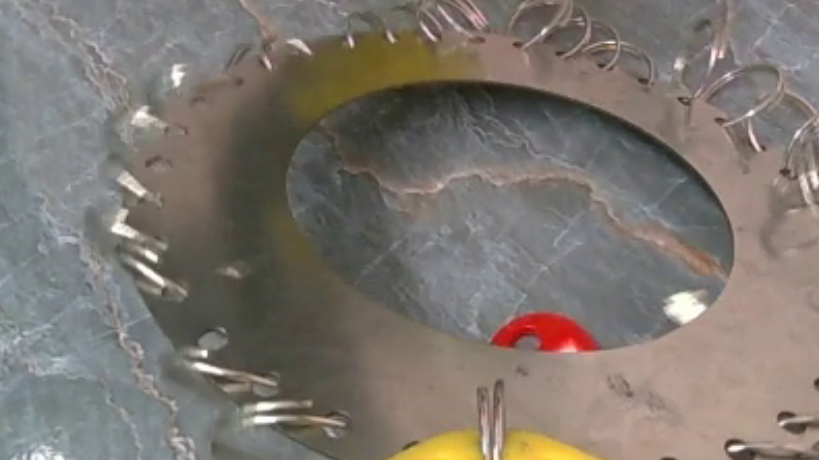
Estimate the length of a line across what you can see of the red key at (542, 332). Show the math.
Physical span ≈ 1.8 cm
Endpoints: (498, 332), (587, 332)
Span in pixels = 587 − 498 = 89 px
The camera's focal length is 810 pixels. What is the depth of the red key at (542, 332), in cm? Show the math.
Depth = focal length × physical span ÷ span in pixels = 810 × 1.8 ÷ 89 = 16.4 cm
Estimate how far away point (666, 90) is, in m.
0.201
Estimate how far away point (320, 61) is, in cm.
18.1
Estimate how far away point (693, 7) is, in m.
0.233
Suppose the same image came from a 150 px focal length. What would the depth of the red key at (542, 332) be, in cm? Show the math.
Depth = focal length × physical span ÷ span in pixels = 150 × 1.8 ÷ 89 = 3.0 cm
